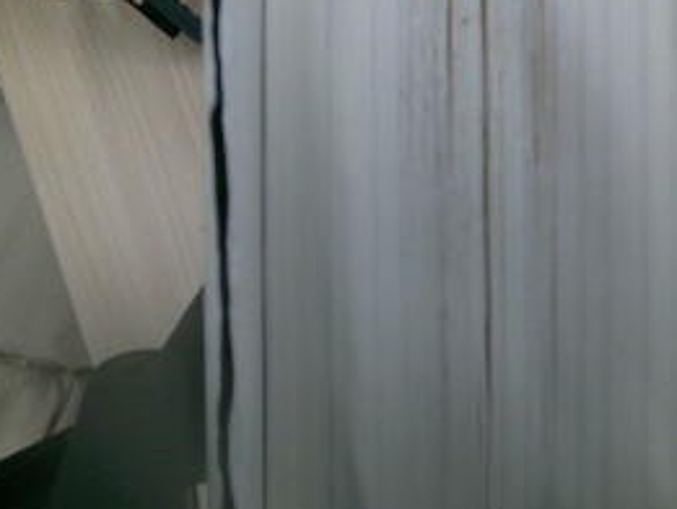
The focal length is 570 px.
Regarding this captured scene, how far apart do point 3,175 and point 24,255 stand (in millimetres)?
47

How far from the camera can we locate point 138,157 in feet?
0.867

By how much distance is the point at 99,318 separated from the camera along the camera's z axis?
0.874 ft

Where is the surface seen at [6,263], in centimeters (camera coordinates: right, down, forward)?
(-18.8, 0.5, 32.9)

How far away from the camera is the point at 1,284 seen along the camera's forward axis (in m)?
0.333

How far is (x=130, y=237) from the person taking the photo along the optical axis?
0.265 meters

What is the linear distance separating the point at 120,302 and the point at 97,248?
0.091 ft

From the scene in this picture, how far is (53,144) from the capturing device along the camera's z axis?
270mm

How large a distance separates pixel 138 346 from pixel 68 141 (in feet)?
0.333

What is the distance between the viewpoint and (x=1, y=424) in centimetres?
34.6

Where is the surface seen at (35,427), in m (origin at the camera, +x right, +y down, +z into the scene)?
(-0.188, 0.107, 0.362)

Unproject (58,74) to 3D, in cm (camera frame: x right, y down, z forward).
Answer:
(-13.2, -8.5, 26.9)

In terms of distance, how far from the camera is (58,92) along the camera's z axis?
0.884 feet

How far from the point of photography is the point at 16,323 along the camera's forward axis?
0.347 metres

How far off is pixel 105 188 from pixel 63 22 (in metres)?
0.082

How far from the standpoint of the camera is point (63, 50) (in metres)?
0.269
